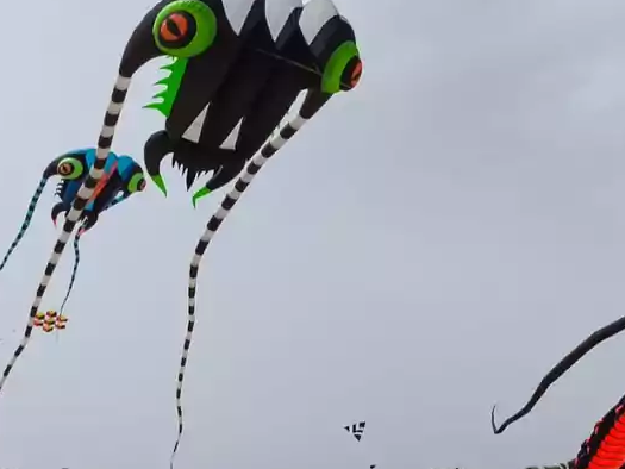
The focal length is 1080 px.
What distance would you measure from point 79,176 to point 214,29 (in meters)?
5.49

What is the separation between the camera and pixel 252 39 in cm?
1407

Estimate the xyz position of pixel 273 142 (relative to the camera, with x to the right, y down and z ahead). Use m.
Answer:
(-0.53, -1.29, 15.33)

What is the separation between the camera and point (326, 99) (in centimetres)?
1504

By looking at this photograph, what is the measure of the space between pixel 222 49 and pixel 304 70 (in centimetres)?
121

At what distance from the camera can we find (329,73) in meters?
14.6

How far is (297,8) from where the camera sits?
14267 millimetres

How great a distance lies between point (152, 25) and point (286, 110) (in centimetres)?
229

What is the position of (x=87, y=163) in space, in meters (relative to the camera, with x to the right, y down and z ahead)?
(-3.66, -1.15, 18.46)

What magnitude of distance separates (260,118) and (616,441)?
20.2 metres

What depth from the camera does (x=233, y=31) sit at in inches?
546

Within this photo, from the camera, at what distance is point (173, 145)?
48.9ft

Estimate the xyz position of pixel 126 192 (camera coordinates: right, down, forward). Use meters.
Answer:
(-3.10, -0.71, 18.89)

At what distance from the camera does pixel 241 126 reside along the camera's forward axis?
14884 mm

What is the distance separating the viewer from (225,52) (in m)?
14.0

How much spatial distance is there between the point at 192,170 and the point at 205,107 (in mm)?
1025

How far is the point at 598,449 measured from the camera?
103 feet

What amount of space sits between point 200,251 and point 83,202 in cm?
184
